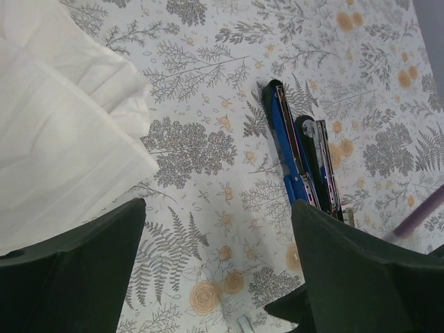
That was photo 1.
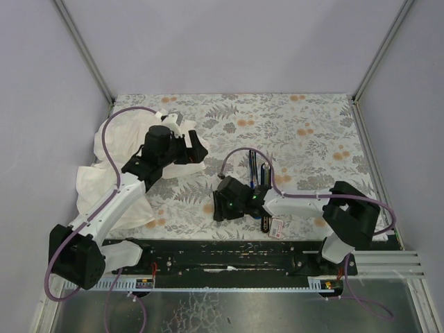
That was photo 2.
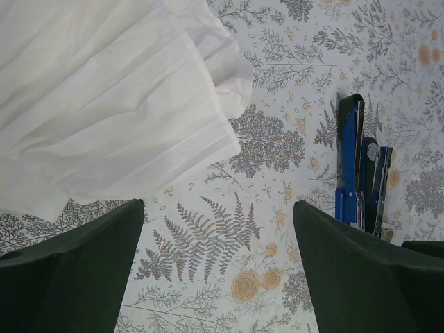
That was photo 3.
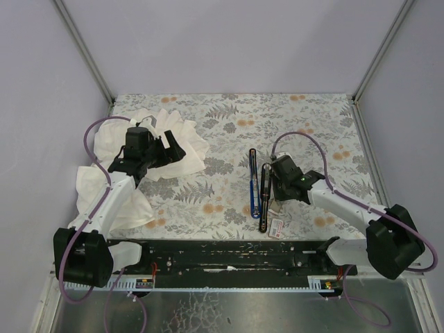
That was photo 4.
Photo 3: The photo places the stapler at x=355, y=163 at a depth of 38.4 cm.
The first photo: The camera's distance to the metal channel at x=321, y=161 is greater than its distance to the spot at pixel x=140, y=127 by 10.0 cm.
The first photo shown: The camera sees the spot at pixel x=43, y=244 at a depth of 8.6 cm.
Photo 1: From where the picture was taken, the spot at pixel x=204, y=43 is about 37.3 cm away.
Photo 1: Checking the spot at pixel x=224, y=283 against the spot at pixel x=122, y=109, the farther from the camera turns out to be the spot at pixel x=224, y=283.
